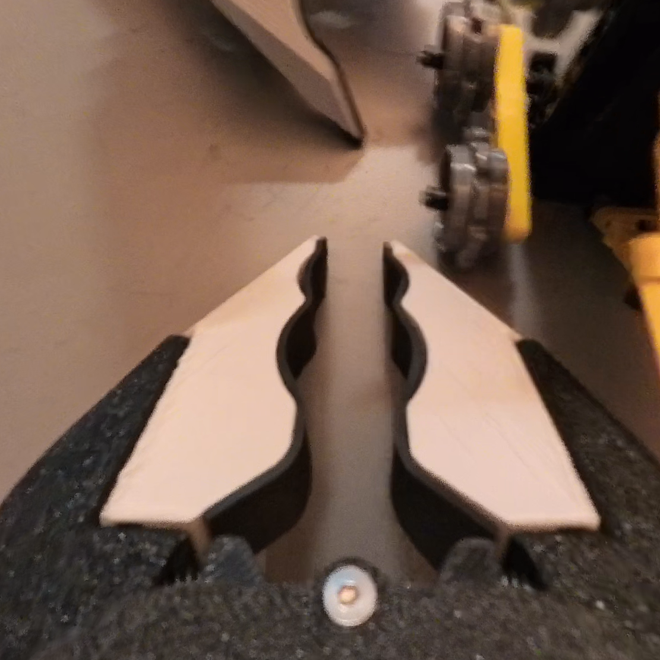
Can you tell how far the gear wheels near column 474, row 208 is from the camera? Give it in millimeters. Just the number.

122

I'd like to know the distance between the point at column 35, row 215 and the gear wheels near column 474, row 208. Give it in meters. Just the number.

0.144

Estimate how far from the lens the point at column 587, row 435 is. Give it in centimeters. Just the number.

7.4

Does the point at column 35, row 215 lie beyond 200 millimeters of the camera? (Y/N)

N.

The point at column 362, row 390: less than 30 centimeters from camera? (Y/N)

Y.

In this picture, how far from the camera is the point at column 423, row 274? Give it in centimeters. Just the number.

11.4

